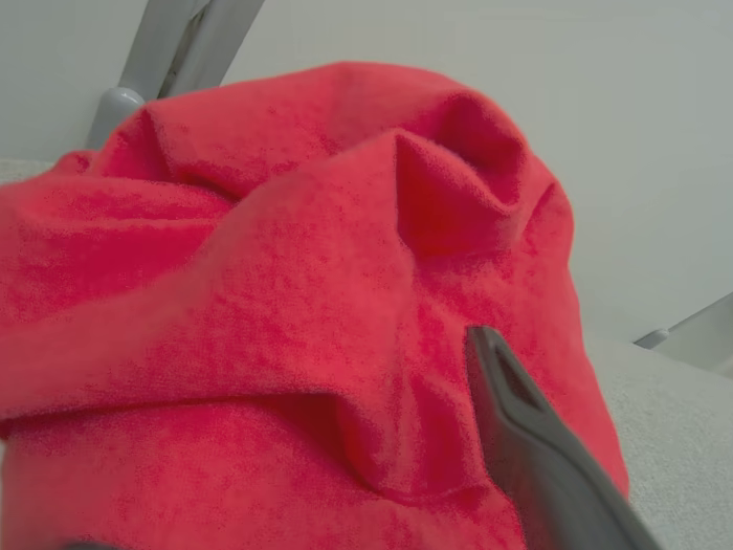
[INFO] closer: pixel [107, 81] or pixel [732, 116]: pixel [107, 81]
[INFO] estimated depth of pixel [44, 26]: 43.9 centimetres
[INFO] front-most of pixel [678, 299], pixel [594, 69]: pixel [594, 69]
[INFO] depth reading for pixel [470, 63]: 54.1 centimetres
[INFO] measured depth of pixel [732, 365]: 211.8 centimetres
